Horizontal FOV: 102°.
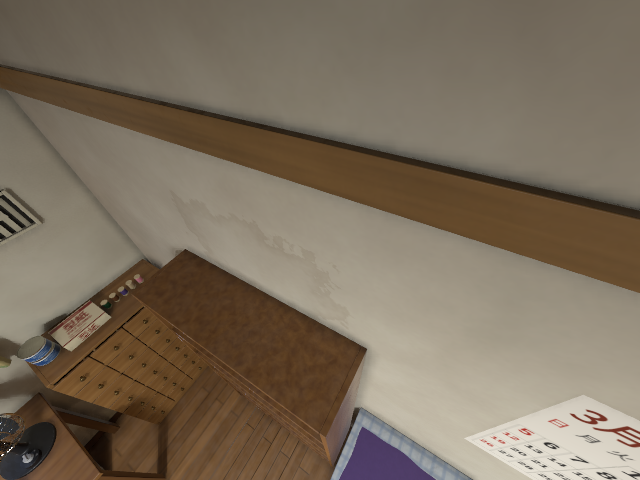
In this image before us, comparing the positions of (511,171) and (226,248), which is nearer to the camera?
(511,171)

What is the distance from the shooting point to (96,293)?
1.46m

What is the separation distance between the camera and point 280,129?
0.38 metres

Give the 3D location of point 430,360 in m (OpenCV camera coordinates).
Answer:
(0.258, 0.281, 0.605)

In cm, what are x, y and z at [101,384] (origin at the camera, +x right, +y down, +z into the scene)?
(-111.2, 73.6, 132.1)

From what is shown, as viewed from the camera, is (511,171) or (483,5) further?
(511,171)

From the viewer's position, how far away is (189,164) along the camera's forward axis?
0.60m

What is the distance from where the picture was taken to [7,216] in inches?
41.26

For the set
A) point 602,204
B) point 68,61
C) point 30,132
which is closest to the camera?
point 602,204

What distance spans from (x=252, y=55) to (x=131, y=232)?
4.669ft

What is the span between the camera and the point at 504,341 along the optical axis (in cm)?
43.4

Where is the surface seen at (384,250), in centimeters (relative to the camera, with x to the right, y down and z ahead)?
(11.0, 1.8, 44.4)

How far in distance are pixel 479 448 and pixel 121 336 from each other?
161.5 cm

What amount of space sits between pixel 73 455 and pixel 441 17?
1956mm

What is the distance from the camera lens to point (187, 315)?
2.780 ft

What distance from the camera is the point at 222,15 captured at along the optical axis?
32.1 cm

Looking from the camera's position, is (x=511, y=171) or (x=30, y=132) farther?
(x=30, y=132)

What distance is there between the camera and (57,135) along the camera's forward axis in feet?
3.20

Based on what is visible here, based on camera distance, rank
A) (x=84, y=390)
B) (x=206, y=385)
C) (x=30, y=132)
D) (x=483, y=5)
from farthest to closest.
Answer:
1. (x=206, y=385)
2. (x=84, y=390)
3. (x=30, y=132)
4. (x=483, y=5)

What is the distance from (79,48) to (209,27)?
40.8 cm

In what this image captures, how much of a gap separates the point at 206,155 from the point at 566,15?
0.54 metres

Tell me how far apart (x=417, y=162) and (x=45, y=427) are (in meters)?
1.99

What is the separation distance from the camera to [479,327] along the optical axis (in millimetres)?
444
